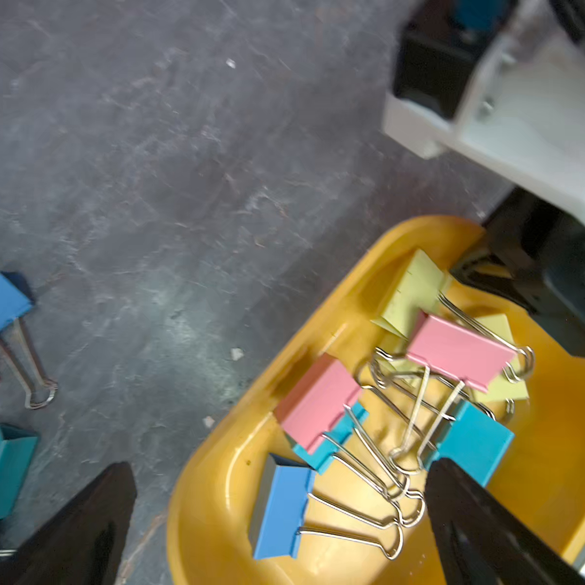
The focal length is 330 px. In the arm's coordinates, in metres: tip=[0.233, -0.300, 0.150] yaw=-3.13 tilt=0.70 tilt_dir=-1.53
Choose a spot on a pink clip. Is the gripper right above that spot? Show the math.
Pink clip: at (311, 411)
Spot straight below the gripper: (284, 424)
Error right in the image ~ 0.016 m
Error up in the image ~ 0.006 m
Image right, in the arm's axes = (cos(yaw), sin(yaw)) = (cos(-3.13), sin(-3.13)) = (-1.000, -0.012)
Image up, in the arm's axes = (-sin(yaw), cos(yaw)) = (0.012, -1.000)
Move = error right * image right + error up * image up = 0.016 * (-1.000, -0.012) + 0.006 * (0.012, -1.000) = (-0.016, -0.006) m
Goal = tip + move = (0.233, -0.300) + (-0.016, -0.006) = (0.217, -0.306) m
Length of the move = sqrt((-0.016)**2 + (-0.006)**2) = 0.017 m
Lined up (within 0.02 m)? 0.017 < 0.02, so yes
